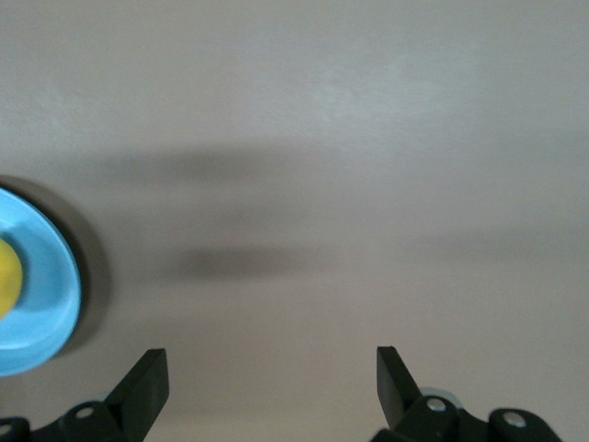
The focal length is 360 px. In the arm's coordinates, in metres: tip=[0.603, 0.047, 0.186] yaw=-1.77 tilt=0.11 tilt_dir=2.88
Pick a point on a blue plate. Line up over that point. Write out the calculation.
Blue plate: at (37, 285)
Going straight down, the gripper lands at: (285, 238)
Gap right in the picture ≈ -0.249 m
Gap up in the picture ≈ -0.045 m
Picture right, in the arm's axes = (cos(yaw), sin(yaw)) = (cos(-1.77), sin(-1.77)) = (-0.198, -0.980)
Picture up, in the arm's axes = (-sin(yaw), cos(yaw)) = (0.980, -0.198)
Move = gap right × picture right + gap up × picture up = -0.249 × (-0.198, -0.980) + (-0.045) × (0.980, -0.198) = (0.005, 0.253) m
Goal = tip + move = (0.603, 0.047) + (0.005, 0.253) = (0.608, 0.300) m
Length of the move = √(0.005² + 0.253²) = 0.253 m
Lined up before moving (within 0.02 m)? 0.253 ≥ 0.02, so no
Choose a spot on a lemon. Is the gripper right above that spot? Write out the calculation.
Lemon: at (7, 276)
Going straight down, the gripper lands at: (285, 238)
Gap right in the picture ≈ -0.257 m
Gap up in the picture ≈ -0.026 m
Picture right, in the arm's axes = (cos(yaw), sin(yaw)) = (cos(-1.77), sin(-1.77)) = (-0.198, -0.980)
Picture up, in the arm's axes = (-sin(yaw), cos(yaw)) = (0.980, -0.198)
Move = gap right × picture right + gap up × picture up = -0.257 × (-0.198, -0.980) + (-0.026) × (0.980, -0.198) = (0.025, 0.257) m
Goal = tip + move = (0.603, 0.047) + (0.025, 0.257) = (0.628, 0.304) m
Length of the move = √(0.025² + 0.257²) = 0.258 m
Lined up (within 0.02 m)? 0.258 ≥ 0.02, so no
